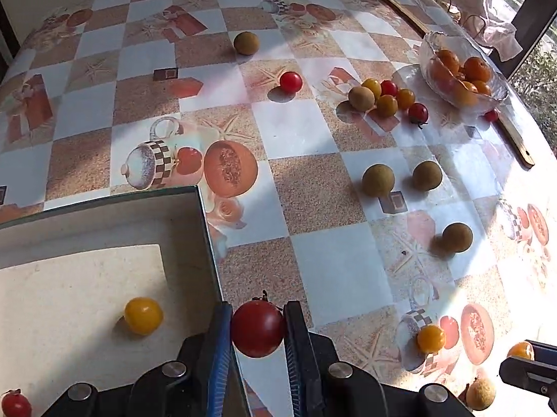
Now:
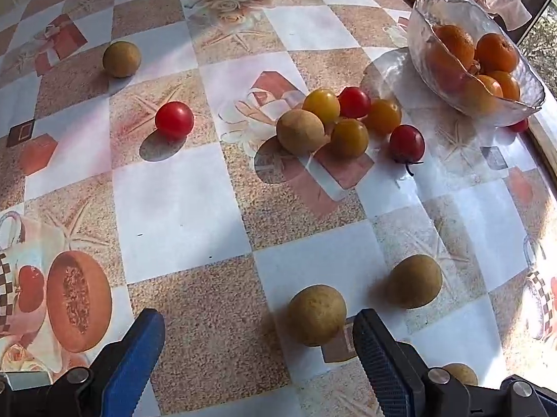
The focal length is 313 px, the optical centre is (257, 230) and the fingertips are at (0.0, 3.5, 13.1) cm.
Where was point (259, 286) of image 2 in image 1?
[345, 169]
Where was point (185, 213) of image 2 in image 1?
[300, 130]
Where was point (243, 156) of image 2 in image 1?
[329, 107]
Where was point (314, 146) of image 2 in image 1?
[369, 107]
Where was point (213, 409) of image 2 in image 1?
[322, 231]
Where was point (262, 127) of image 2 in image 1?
[338, 95]
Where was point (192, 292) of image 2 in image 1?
[308, 167]
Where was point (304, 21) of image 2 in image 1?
[354, 41]
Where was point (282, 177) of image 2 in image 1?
[351, 121]
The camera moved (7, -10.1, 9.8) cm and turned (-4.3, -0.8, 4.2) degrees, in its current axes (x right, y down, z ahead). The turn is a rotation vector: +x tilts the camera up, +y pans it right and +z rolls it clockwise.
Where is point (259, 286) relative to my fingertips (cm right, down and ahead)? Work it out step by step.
In image 1: (345, 169)
Lens distortion: small
With the camera's turn undone = (345, 169) rotated by (4.3, 0.8, -4.2) degrees = (346, 137)
Disparity in y = 137 − 286 = -149 px
Pixels from centre = 137 − 230 = -93 px
Depth = (focal length × move down − pixels from centre × move ahead) ÷ disparity = (313 × (-10.1) − (-93) × 9.8) ÷ (-149) = (-3161.3 − (-911.4)) ÷ (-149) = -2249.9 ÷ (-149) = 15.1 cm
Right of the camera = (x − centre x) × depth ÷ focal length = (259 − 257) × 15.1 ÷ 313 = 0.1 cm
Down from the camera = (y − centre y) × depth ÷ focal length = (286 − 230) × 15.1 ÷ 313 = 2.7 cm
Offset = (right, down, depth) − fingertips = (0.1, 2.7, 15.1) − (0.0, 3.5, 13.1) = (0.1, -0.8, 2.0) cm
Would closing now pinch that exact spot? no
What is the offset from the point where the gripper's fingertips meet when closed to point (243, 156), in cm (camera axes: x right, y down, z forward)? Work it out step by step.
In image 1: (329, 107)
Lens distortion: too large to triangulate
Depth ≈ 16.7 cm
Right of the camera = (x − centre x) × depth ÷ focal length = (243 − 257) × 16.7 ÷ 313 = -0.7 cm
Down from the camera = (y − centre y) × depth ÷ focal length = (156 − 230) × 16.7 ÷ 313 = -3.9 cm
Offset = (right, down, depth) − fingertips = (-0.7, -3.9, 16.7) − (0.0, 3.5, 13.1) = (-0.7, -7.4, 3.6) cm
Would closing now pinch that exact spot? no
